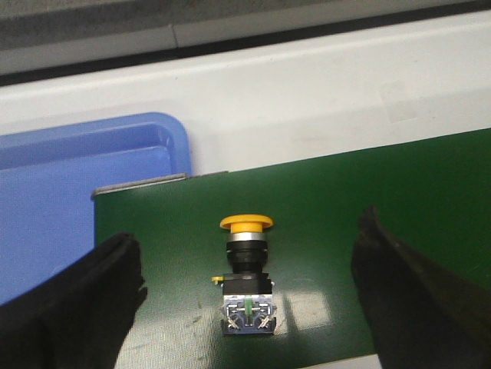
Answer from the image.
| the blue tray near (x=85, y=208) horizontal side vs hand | left |
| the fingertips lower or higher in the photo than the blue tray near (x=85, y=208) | lower |
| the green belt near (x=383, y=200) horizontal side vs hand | right |
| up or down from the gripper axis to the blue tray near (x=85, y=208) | down |
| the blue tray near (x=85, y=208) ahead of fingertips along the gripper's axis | 22.8 cm |
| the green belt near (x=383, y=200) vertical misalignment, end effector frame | 5.0 cm down |
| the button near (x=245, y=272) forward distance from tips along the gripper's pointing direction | 11.7 cm |
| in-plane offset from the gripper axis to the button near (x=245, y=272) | 0.2 cm right and 8.3 cm down |
